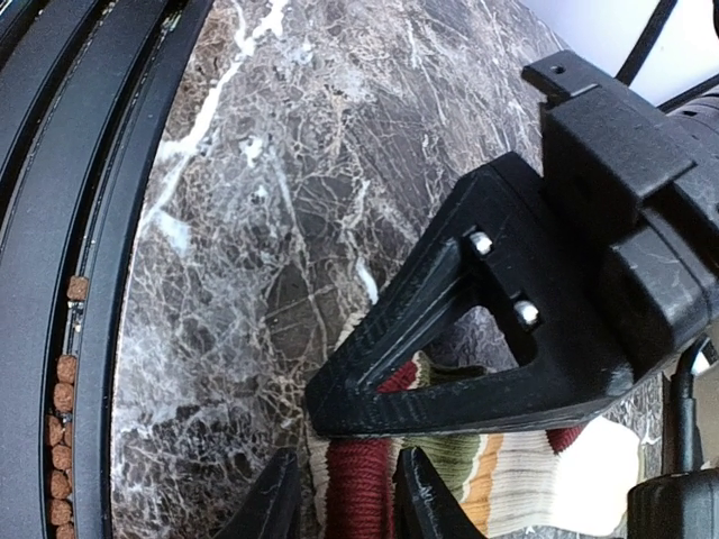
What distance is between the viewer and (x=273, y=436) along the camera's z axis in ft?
0.35

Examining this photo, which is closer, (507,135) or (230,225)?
(230,225)

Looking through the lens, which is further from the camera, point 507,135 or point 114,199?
point 507,135

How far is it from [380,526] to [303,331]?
63 mm

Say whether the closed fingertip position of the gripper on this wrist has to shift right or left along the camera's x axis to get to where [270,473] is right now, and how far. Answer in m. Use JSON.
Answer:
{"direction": "left", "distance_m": 0.018}

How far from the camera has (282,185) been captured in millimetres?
130

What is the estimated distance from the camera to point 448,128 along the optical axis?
0.19 m

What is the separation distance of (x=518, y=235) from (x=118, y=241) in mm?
107

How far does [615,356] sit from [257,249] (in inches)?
4.02

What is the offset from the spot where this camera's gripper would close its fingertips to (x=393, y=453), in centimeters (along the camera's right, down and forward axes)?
(1.4, 0.7, 2.1)

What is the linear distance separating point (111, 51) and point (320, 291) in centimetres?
11.9

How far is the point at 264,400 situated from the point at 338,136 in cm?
10.3

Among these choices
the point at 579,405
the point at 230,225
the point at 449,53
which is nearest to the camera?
the point at 579,405

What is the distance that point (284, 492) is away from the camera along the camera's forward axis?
0.244 ft

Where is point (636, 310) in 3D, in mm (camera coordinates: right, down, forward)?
(47, 7, 50)

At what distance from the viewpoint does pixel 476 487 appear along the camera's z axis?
0.13 metres

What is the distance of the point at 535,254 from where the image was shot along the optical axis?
0.254ft

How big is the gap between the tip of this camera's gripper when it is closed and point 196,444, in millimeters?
43

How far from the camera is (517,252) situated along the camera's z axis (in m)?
0.08

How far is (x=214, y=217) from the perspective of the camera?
115 millimetres

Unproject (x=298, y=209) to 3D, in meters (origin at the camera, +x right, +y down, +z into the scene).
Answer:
(-0.018, -0.021, 0.131)

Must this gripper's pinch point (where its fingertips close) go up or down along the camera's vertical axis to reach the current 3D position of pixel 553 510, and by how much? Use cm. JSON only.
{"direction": "down", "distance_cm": 7.7}

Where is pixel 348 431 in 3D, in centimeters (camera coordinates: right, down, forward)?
(0.0, 4.2, 9.4)

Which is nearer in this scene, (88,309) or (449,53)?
(88,309)

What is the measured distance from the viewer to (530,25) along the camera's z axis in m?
0.33

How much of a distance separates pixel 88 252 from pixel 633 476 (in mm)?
359

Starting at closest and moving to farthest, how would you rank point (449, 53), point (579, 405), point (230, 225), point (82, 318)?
point (579, 405)
point (82, 318)
point (230, 225)
point (449, 53)
